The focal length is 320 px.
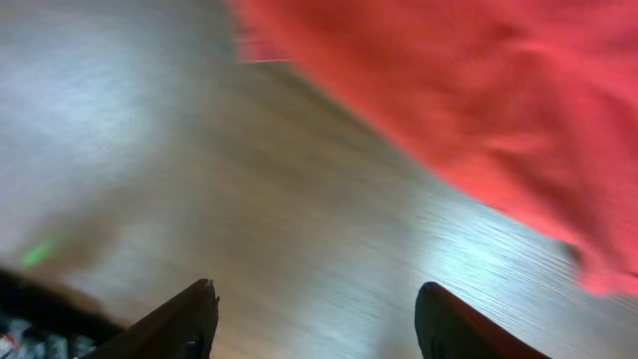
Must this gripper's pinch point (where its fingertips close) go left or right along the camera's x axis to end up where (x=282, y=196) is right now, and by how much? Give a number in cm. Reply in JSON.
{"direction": "left", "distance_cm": 2.1}

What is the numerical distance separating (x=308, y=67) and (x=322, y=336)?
22.2 cm

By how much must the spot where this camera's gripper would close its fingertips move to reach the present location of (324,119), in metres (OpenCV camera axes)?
(0.005, -0.067, 0.082)

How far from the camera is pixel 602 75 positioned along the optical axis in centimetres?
14.0

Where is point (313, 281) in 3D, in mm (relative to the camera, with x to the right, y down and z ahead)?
(-2, 78, 244)

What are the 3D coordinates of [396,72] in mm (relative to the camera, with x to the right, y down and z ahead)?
(39, -52, 157)

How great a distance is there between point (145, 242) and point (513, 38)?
0.280m

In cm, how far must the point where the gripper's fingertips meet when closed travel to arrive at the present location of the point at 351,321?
18.4

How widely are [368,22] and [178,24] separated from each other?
0.098m

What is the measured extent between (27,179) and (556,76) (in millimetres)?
357

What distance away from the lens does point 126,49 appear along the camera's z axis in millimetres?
180

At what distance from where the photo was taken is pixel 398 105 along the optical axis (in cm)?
16.5

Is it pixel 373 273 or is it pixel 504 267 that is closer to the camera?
pixel 504 267

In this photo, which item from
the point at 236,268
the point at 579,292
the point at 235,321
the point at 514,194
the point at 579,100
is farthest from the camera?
the point at 235,321

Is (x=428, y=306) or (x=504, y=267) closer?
(x=428, y=306)

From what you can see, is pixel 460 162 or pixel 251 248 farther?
pixel 251 248

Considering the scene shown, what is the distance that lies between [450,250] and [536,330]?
0.093 m

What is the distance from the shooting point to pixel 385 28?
14.9 centimetres

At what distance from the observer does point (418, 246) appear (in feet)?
0.680

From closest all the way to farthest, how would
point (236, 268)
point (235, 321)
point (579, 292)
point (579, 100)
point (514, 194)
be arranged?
point (579, 100) < point (514, 194) < point (579, 292) < point (236, 268) < point (235, 321)

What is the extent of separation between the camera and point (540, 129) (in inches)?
6.15

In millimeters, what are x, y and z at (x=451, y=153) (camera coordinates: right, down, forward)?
(72, -13, 172)

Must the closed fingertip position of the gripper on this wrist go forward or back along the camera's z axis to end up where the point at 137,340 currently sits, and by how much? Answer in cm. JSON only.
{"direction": "back", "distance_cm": 3.6}

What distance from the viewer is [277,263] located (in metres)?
0.242

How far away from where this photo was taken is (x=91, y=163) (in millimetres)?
229

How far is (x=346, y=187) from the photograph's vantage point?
19.6cm

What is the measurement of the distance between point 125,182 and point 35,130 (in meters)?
0.070
